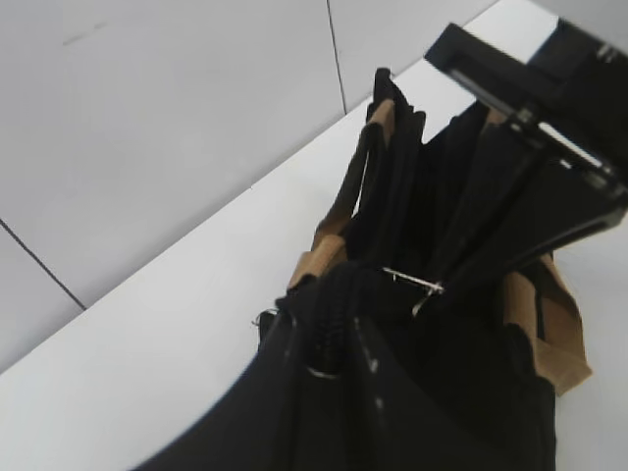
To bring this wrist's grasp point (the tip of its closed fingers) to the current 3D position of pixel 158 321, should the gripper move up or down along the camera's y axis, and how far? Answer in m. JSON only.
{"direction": "down", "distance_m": 0.063}

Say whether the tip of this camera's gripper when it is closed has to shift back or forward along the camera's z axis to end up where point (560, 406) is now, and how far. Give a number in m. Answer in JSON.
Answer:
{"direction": "forward", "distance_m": 0.212}

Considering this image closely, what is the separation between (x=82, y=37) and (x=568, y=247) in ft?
1.423

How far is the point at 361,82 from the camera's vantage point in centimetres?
63.8

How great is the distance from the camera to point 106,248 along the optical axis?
19.66 inches

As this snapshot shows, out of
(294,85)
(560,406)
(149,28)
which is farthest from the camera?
(294,85)

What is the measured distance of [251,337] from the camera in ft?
1.408

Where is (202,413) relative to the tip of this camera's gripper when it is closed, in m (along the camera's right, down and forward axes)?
(-0.095, 0.123, 0.271)

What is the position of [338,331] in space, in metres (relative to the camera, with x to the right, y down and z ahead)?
(0.005, 0.024, 0.107)

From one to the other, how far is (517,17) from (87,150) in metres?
0.610

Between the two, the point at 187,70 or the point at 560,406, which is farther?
the point at 187,70

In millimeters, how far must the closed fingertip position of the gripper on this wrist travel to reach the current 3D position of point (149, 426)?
335

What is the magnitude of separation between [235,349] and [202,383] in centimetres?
3.7

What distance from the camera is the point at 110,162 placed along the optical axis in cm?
45.5

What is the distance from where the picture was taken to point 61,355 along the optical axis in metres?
0.462

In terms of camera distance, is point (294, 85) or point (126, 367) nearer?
point (126, 367)

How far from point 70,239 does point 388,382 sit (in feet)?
1.501

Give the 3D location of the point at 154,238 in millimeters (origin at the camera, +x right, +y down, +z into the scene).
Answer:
(-178, 19, 530)

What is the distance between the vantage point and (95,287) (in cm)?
50.8

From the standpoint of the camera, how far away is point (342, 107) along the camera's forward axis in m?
0.632

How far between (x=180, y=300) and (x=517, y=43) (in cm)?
54.7

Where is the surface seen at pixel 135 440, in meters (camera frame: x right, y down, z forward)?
(-0.145, 0.175, 0.389)

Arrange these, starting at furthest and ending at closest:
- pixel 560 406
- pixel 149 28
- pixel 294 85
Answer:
pixel 294 85
pixel 149 28
pixel 560 406

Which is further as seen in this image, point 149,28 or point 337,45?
point 337,45

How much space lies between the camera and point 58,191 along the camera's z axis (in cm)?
43.5

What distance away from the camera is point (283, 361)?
9.2 centimetres

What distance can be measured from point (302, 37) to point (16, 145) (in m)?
0.305
